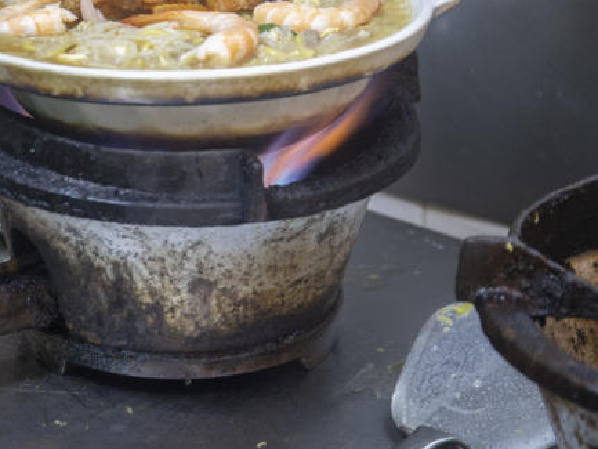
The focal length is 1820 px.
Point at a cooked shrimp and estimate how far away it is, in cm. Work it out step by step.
Location: (220, 39)
Endpoints: (127, 18), (258, 44)
Span in the image = sqrt((258 - 127)^2 + (44 - 18)^2) = 134 px
Physical span: about 5.9 cm
Depth = focal length * physical span / span in the image = 1820 * 5.9 / 134 = 80.1 cm
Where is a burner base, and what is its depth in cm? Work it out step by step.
Location: (188, 362)
Endpoints: (39, 359), (332, 348)
Span in the image = sqrt((332 - 39)^2 + (359 - 348)^2) = 293 px
Physical span: about 13.8 cm
Depth = focal length * physical span / span in the image = 1820 * 13.8 / 293 = 85.7 cm
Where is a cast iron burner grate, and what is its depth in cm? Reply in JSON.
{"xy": [166, 172], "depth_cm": 78.7}
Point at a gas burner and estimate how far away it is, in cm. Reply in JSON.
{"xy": [176, 236], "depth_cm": 81.2}
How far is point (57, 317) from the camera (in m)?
0.865
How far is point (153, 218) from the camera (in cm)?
78.3
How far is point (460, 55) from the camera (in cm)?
105.2
